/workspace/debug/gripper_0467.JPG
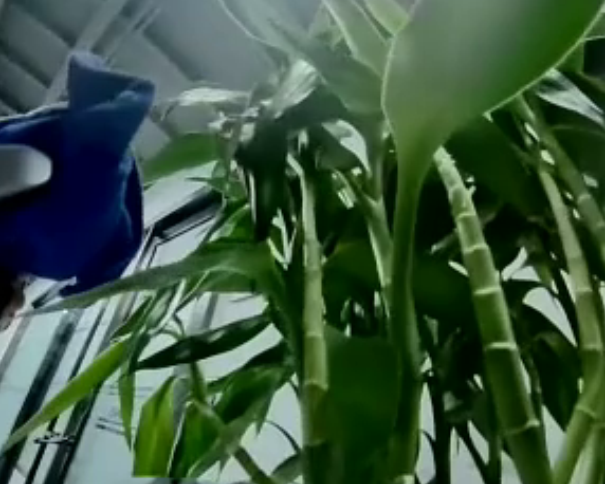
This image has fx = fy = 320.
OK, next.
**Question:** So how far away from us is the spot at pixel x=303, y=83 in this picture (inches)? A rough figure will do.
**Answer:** The spot at pixel x=303, y=83 appears at a camera distance of 11 in.

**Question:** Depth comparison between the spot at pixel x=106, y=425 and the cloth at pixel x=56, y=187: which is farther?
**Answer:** Comparing how far the spot at pixel x=106, y=425 and the cloth at pixel x=56, y=187 are from the camera, the farther is the spot at pixel x=106, y=425.

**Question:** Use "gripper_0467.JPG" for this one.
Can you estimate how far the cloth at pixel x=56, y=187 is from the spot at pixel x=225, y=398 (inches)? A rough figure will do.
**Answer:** The segment joining the spot at pixel x=225, y=398 and the cloth at pixel x=56, y=187 has a length of 12 in.

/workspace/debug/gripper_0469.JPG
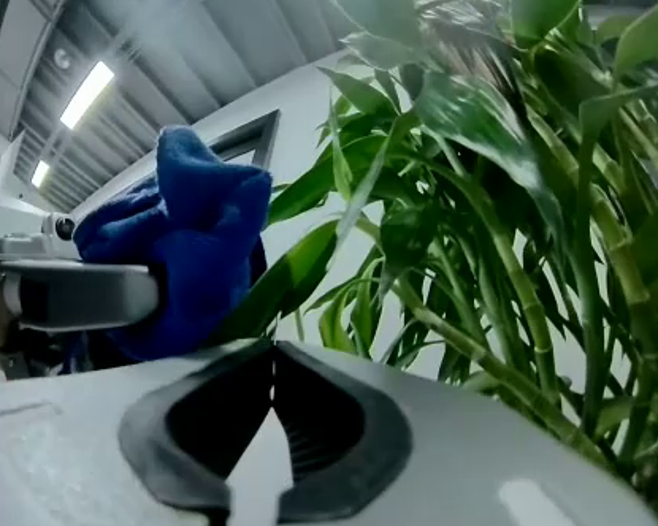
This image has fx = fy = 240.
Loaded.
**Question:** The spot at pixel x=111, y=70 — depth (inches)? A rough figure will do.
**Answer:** The spot at pixel x=111, y=70 has a depth from the camera of 42 in.

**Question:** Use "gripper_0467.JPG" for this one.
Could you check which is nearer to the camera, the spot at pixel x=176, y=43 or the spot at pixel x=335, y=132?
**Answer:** Measured from the camera, the closer of the spot at pixel x=176, y=43 and the spot at pixel x=335, y=132 is the spot at pixel x=335, y=132.

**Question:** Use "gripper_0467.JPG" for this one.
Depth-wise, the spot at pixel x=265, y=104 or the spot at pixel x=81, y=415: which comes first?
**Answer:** Of the spot at pixel x=81, y=415 and the spot at pixel x=265, y=104, the one nearer the lens is the spot at pixel x=265, y=104.

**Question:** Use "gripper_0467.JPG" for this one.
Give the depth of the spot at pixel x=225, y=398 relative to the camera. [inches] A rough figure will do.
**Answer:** The photo places the spot at pixel x=225, y=398 at a depth of 14 in.

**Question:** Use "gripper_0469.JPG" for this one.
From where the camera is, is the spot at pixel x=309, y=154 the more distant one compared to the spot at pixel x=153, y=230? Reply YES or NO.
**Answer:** YES

